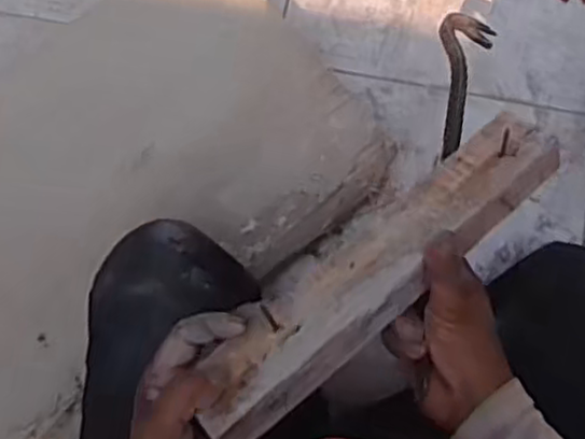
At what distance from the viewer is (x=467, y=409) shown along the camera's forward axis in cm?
53.8

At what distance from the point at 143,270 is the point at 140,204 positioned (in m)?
0.152

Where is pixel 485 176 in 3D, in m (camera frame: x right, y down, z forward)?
(0.147, -0.032, 0.573)

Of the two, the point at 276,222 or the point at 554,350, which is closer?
the point at 554,350

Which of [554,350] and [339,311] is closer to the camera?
[339,311]

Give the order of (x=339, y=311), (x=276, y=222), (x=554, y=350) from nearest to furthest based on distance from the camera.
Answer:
(x=339, y=311) → (x=554, y=350) → (x=276, y=222)

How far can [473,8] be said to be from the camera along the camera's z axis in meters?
0.922

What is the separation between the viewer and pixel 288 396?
20.72 inches

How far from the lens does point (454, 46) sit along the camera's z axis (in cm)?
70.3

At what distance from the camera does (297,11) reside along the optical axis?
36.67 inches

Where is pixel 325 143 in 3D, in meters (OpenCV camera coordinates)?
(0.037, -0.083, 0.830)

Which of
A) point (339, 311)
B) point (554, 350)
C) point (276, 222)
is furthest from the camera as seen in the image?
point (276, 222)

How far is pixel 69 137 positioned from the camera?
0.844 metres

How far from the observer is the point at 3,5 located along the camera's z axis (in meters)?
0.959

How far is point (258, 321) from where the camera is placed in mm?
544

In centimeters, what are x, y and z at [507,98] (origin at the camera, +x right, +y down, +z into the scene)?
(26.1, -14.6, 90.1)

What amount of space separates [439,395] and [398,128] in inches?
17.13

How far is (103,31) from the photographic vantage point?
0.837m

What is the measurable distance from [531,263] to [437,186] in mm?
241

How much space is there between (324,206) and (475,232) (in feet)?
0.868

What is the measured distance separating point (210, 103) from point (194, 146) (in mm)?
50

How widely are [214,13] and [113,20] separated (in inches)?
4.30
